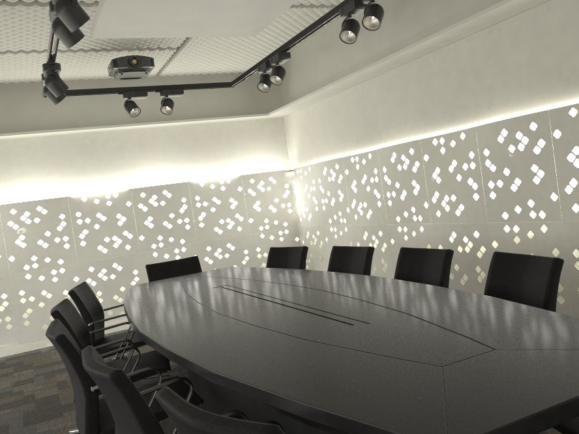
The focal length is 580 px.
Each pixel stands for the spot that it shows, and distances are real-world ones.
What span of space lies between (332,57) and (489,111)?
2.09 metres

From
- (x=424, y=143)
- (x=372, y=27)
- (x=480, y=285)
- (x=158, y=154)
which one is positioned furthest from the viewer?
(x=158, y=154)

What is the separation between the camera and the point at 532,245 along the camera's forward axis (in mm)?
3577

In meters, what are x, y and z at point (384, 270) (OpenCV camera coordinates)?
(0.86, 0.48, 5.24)

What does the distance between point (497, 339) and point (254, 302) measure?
1.35 m

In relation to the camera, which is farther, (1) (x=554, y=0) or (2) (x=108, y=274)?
(2) (x=108, y=274)

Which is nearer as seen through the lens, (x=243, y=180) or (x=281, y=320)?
(x=281, y=320)

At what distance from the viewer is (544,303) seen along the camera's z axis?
2.19 meters

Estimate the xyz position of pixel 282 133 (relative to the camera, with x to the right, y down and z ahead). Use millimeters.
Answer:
(-79, -969, 6688)

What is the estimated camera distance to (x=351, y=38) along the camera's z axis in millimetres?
3017

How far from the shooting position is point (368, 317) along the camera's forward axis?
2107 mm

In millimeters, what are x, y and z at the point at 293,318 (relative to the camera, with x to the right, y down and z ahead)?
(17, 398, 2268)

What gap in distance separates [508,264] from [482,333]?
88 centimetres

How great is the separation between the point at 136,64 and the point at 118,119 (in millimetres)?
1512

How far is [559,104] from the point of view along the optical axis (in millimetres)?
3319

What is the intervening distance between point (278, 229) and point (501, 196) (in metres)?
3.15

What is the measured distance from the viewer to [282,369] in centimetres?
163

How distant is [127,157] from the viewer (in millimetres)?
5957

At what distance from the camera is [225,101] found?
6405 millimetres

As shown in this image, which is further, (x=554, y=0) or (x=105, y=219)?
(x=105, y=219)

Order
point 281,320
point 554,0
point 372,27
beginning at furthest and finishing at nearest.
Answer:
point 554,0 > point 372,27 > point 281,320

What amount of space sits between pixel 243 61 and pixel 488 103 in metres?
2.72

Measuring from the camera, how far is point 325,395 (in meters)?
1.38
